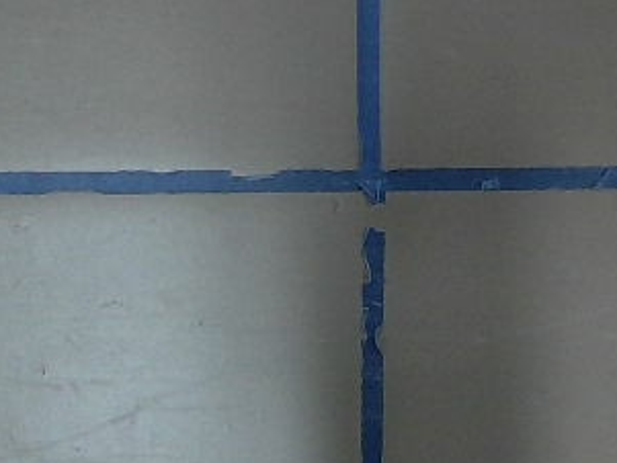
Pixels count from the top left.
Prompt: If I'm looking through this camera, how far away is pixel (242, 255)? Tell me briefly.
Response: I'd estimate 16.9 inches.

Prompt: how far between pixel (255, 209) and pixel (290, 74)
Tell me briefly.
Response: Roughly 2.4 inches in a straight line.

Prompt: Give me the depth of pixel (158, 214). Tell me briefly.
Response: I'd estimate 16.7 inches.

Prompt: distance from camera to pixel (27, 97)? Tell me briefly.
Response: Roughly 16.4 inches from the viewpoint.

